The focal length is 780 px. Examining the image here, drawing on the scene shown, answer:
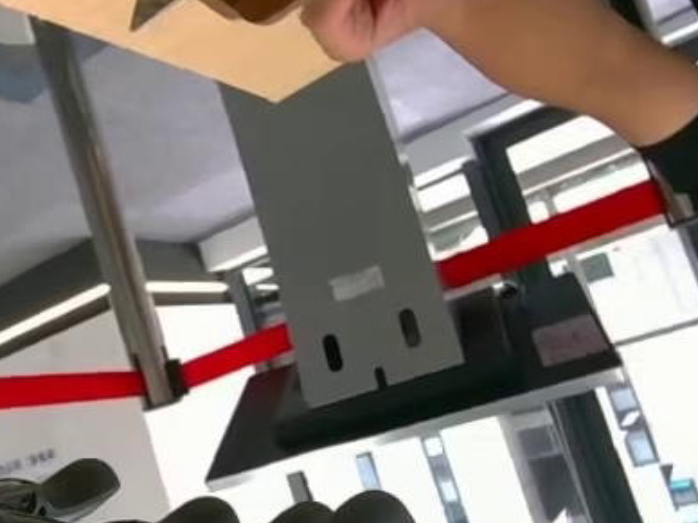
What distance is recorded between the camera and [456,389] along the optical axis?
0.930 m

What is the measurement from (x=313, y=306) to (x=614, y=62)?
489mm

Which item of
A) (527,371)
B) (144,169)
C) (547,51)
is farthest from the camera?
(144,169)

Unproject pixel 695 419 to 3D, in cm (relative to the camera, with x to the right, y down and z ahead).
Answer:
(132.5, 62.8, 328.4)

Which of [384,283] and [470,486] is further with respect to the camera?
[470,486]

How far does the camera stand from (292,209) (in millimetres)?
1036

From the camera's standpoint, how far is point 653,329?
341.5cm

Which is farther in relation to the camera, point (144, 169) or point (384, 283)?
point (144, 169)

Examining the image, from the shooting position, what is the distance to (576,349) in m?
0.938

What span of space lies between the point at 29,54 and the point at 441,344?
1.317 meters

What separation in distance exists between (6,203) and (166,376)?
1521 mm

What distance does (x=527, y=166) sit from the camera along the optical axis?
366.1 centimetres

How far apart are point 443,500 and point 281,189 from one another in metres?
3.045

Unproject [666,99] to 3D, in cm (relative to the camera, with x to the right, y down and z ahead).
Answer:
(23.6, -12.1, 65.9)

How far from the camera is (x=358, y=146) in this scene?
1.037 metres

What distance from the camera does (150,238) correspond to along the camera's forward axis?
3.500 metres

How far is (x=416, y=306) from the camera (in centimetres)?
97.0

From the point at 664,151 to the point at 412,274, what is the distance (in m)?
0.352

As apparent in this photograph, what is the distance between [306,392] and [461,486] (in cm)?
297.7

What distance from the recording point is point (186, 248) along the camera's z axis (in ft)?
12.683

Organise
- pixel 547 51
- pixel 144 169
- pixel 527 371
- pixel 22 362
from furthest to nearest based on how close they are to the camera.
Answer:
pixel 22 362
pixel 144 169
pixel 527 371
pixel 547 51

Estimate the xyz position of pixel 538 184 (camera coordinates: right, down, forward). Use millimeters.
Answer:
(830, -339, 3767)

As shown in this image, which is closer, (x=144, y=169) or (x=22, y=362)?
(x=144, y=169)
